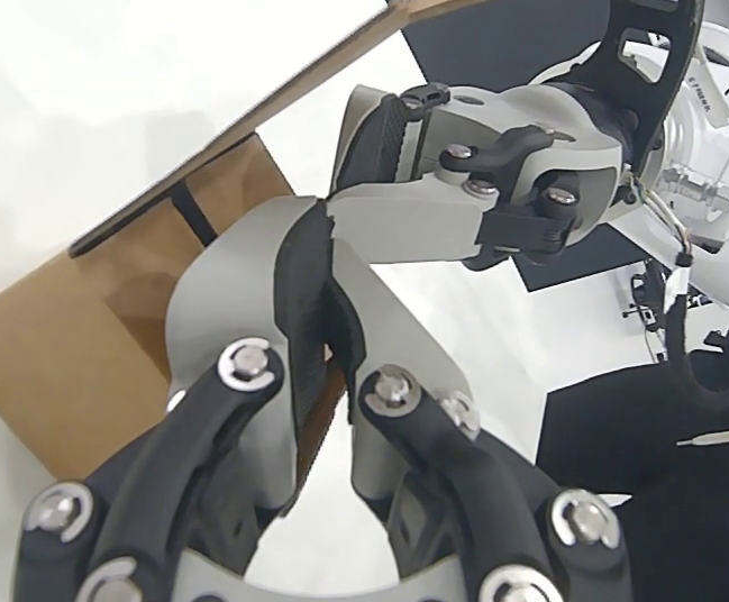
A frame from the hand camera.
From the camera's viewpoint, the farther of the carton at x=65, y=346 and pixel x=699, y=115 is pixel x=699, y=115.
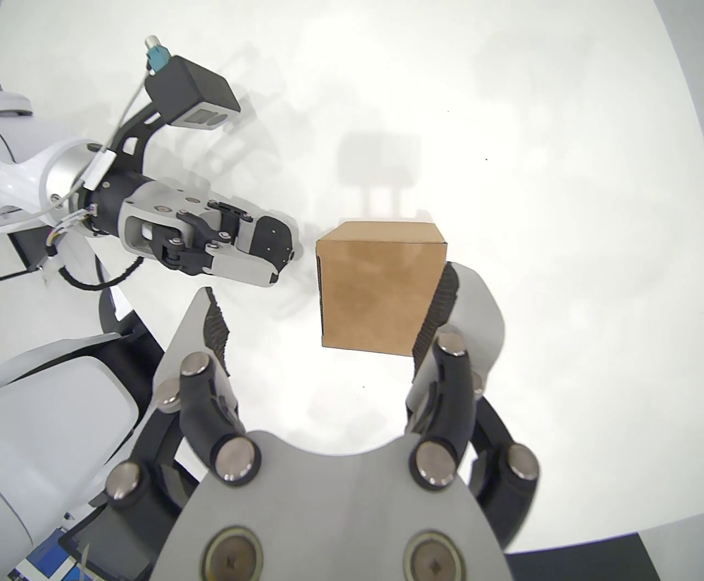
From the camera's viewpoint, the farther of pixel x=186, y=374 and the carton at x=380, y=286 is the carton at x=380, y=286.
